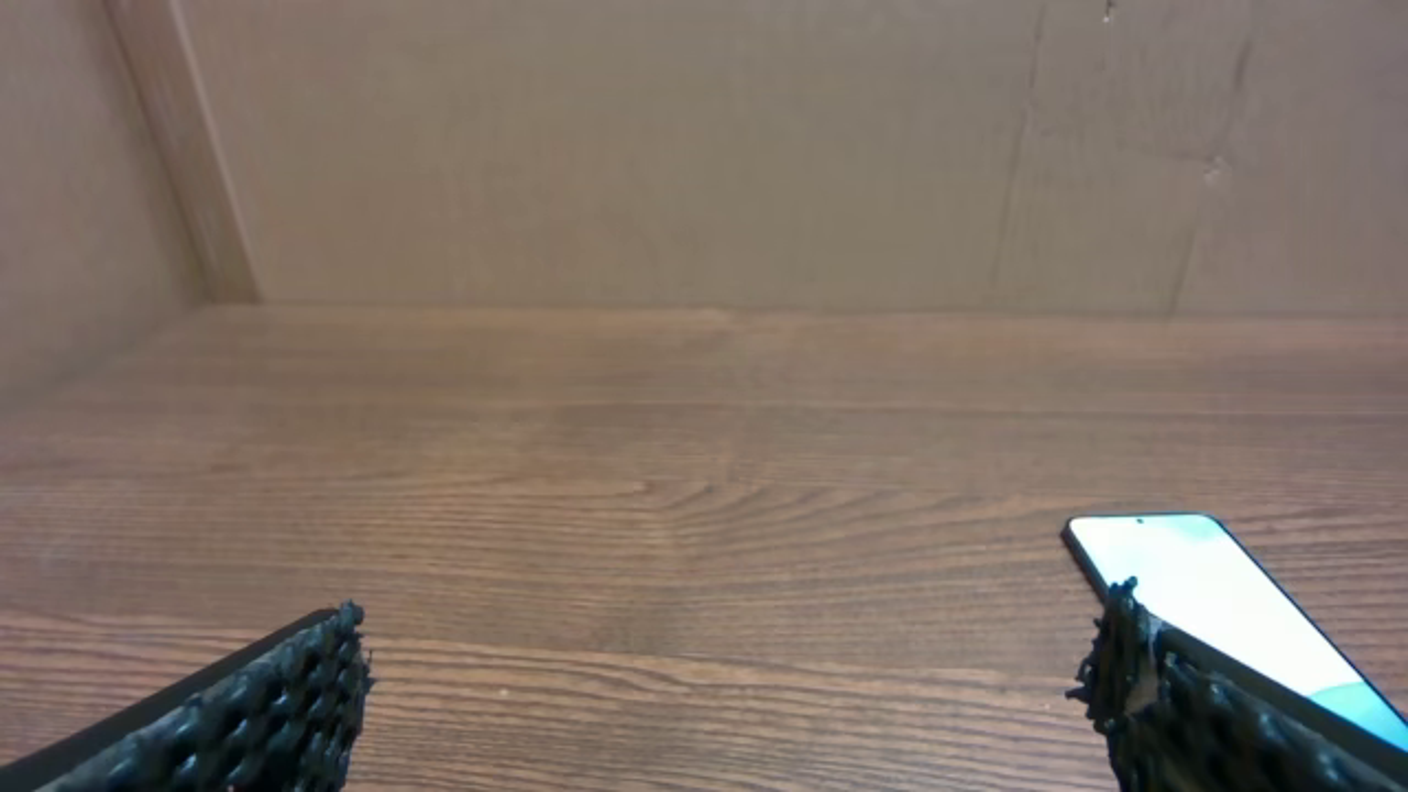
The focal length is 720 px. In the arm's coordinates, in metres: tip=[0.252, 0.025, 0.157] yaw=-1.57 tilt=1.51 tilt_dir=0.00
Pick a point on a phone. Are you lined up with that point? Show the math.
Phone: pixel (1204, 586)
Going straight down, the gripper lands: below the picture
Error right in the picture ≈ 0.218 m
Error up in the picture ≈ 0.166 m
Picture right, in the arm's axes = (cos(yaw), sin(yaw)) = (cos(-1.57), sin(-1.57)) = (0.001, -1.000)
Picture up, in the arm's axes = (-sin(yaw), cos(yaw)) = (1.000, 0.001)
Move = error right × picture right + error up × picture up = 0.218 × (0.001, -1.000) + 0.166 × (1.000, 0.001) = (0.166, -0.218) m
Goal = tip + move = (0.252, 0.025) + (0.166, -0.218) = (0.418, -0.193) m
Length of the move = √(0.166² + (-0.218)²) = 0.274 m
Lined up (within 0.02 m)? 0.274 ≥ 0.02, so no
